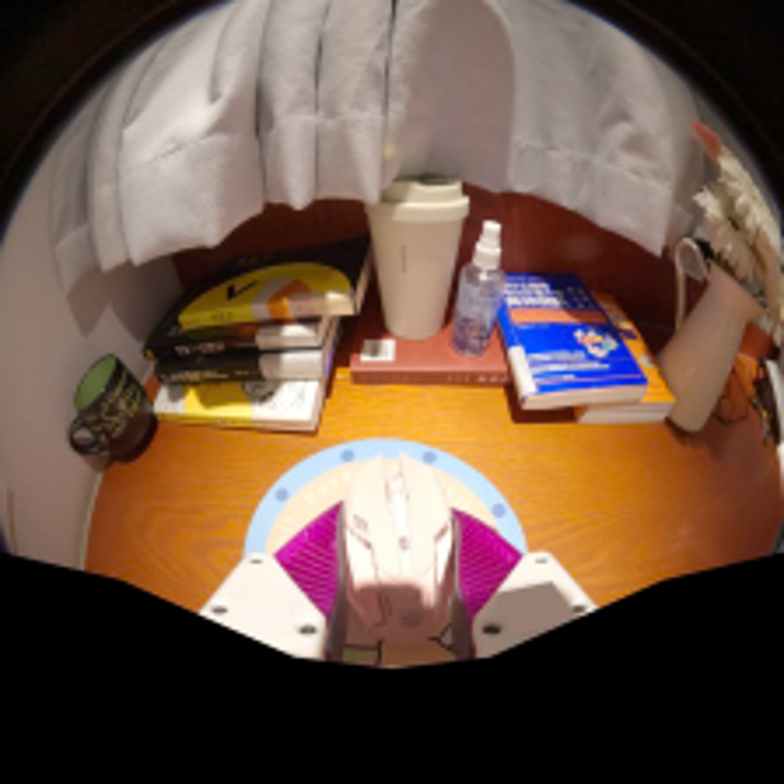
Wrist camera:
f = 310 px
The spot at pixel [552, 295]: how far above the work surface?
5.6 centimeters

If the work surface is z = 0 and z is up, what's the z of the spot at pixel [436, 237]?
14.3 centimeters

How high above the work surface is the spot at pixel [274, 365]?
4.9 centimeters

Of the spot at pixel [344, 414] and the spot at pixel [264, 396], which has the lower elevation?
the spot at pixel [344, 414]

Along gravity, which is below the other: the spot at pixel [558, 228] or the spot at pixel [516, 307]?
the spot at pixel [516, 307]

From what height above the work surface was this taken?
23.3 centimeters

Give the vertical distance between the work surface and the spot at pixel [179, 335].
7.0 centimeters

